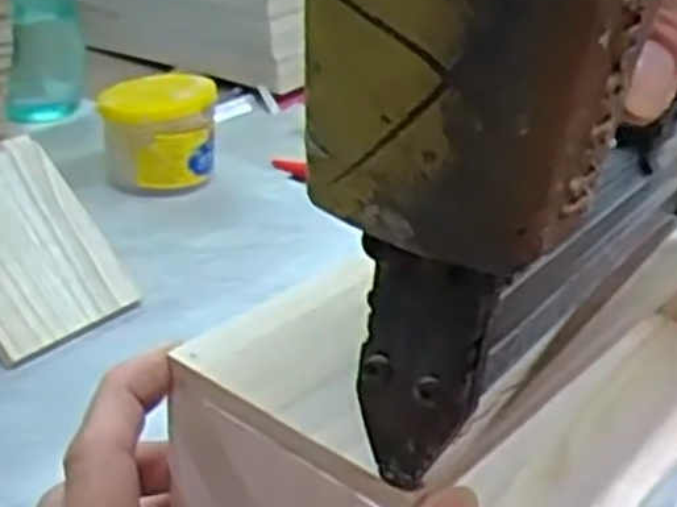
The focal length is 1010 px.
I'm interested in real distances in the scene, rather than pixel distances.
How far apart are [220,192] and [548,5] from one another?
0.55 m

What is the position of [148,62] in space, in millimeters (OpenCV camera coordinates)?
(-197, -197, 1033)

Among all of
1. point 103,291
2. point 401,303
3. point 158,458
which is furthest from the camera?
point 103,291

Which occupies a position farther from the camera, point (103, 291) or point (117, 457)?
point (103, 291)

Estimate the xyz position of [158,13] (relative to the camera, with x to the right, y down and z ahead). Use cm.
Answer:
(-18.1, -24.1, 100.4)

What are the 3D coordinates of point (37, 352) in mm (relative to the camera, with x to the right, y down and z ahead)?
(-151, 50, 505)

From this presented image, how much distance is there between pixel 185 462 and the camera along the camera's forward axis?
0.31 meters

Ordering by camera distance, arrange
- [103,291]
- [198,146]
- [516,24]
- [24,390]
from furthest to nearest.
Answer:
1. [198,146]
2. [103,291]
3. [24,390]
4. [516,24]

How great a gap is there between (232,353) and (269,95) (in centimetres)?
66.5

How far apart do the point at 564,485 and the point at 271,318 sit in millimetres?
181

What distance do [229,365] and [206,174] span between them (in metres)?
0.42

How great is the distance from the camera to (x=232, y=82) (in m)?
0.97

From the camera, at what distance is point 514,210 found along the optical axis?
188mm

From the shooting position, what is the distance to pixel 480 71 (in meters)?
0.18

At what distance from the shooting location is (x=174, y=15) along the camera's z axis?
0.98 m

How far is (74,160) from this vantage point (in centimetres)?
73.3

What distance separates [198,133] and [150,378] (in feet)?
1.35

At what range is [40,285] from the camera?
0.53 m

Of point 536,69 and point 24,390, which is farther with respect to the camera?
point 24,390

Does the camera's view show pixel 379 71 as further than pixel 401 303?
No

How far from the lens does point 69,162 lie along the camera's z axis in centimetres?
72.7

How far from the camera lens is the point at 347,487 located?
0.26 meters

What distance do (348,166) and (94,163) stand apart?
0.57 metres
